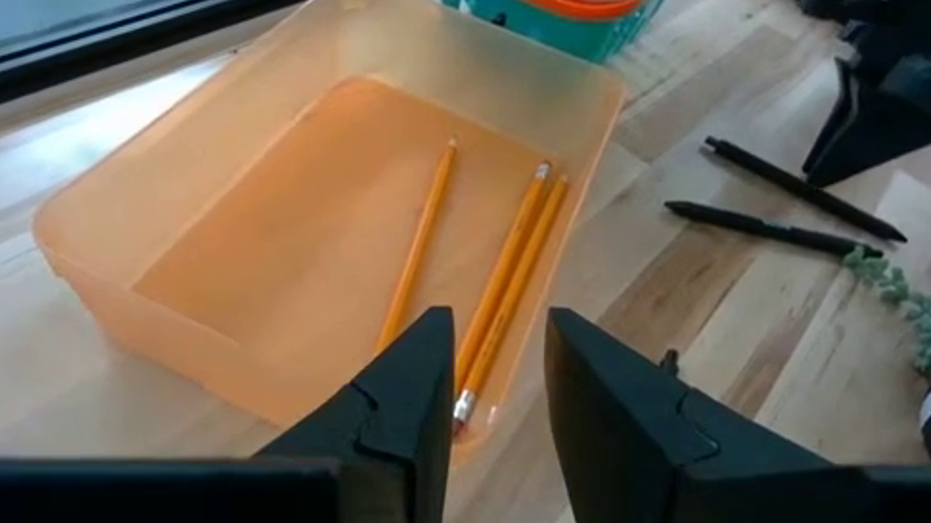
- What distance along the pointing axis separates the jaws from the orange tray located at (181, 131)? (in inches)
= 7.5
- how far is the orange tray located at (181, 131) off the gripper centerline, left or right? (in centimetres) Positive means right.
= -13.7
